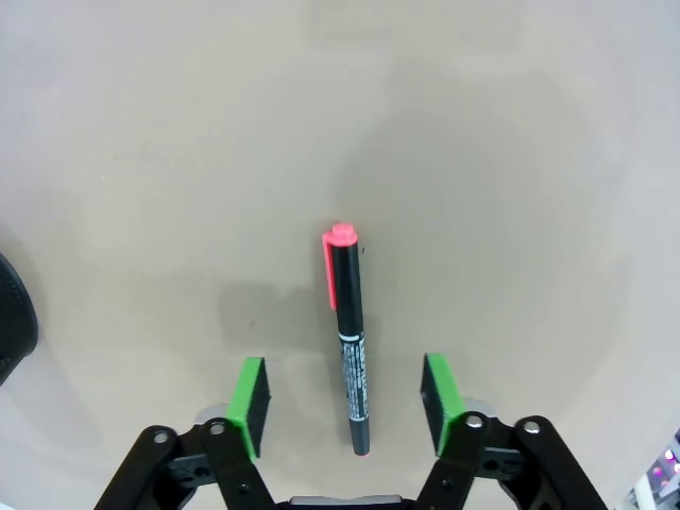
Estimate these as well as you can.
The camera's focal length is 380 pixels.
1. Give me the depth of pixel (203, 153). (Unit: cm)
Close to 13.5cm.
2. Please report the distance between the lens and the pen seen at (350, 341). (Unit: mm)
About 163mm.
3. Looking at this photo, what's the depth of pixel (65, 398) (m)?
Estimated at 0.194m.
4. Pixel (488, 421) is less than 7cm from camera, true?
no
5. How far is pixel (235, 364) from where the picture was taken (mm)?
Its depth is about 180mm.
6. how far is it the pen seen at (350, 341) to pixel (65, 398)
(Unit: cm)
Roughly 19.1cm in a straight line.
